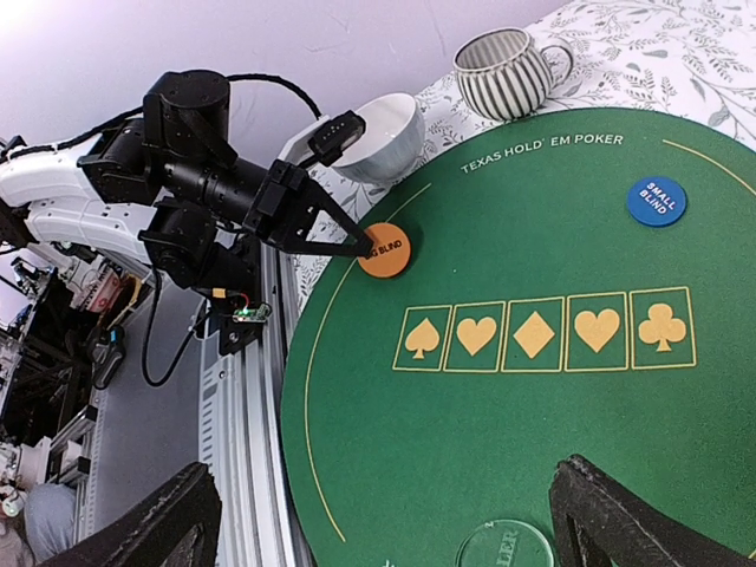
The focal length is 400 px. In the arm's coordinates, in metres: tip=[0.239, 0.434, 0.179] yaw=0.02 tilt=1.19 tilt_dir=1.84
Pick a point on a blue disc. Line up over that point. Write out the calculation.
Blue disc: at (657, 200)
Where the gripper would land: (530, 512)
Gap right in the image ≈ 0.151 m
Gap up in the image ≈ 0.184 m
Image right, in the arm's axes = (cos(yaw), sin(yaw)) = (cos(0.02), sin(0.02)) = (1.000, 0.020)
Image up, in the arm's axes = (-sin(yaw), cos(yaw)) = (-0.020, 1.000)
Move = gap right × image right + gap up × image up = 0.151 × (1.000, 0.020) + 0.184 × (-0.020, 1.000) = (0.147, 0.187) m
New position = tip + move = (0.239, 0.434) + (0.147, 0.187) = (0.386, 0.621) m
Distance to move = √(0.147² + 0.187²) = 0.238 m
Already lined up (within 0.02 m)? 0.238 ≥ 0.02, so no
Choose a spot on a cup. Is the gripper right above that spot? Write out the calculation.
Cup: at (504, 79)
Where the gripper would land: (530, 512)
Gap right in the image ≈ 0.084 m, ignoring height (the point only appears left of the landing spot because of the viewpoint)
Gap up in the image ≈ 0.342 m
Image right, in the arm's axes = (cos(yaw), sin(yaw)) = (cos(0.02), sin(0.02)) = (1.000, 0.020)
Image up, in the arm's axes = (-sin(yaw), cos(yaw)) = (-0.020, 1.000)
Move = gap right × image right + gap up × image up = 0.084 × (1.000, 0.020) + 0.342 × (-0.020, 1.000) = (0.077, 0.344) m
New position = tip + move = (0.239, 0.434) + (0.077, 0.344) = (0.316, 0.778) m
Distance to move = √(0.077² + 0.344²) = 0.353 m
Lined up (within 0.02 m)? 0.353 ≥ 0.02, so no
